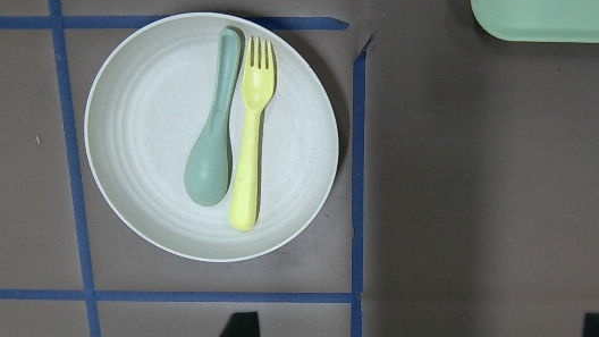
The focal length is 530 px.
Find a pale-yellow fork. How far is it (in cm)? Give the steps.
Pixel: (251, 150)
Edge pixels: (239, 229), (265, 38)
Size in pixels = √((265 − 239)² + (229 − 38)²) = 193 px
Physical size ≈ 16.2 cm
Depth = focal length × physical size ÷ size in pixels = 530 × 16.2 ÷ 193 = 44.5 cm
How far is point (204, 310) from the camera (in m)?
0.49
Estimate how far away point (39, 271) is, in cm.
48.1
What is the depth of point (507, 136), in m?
0.45
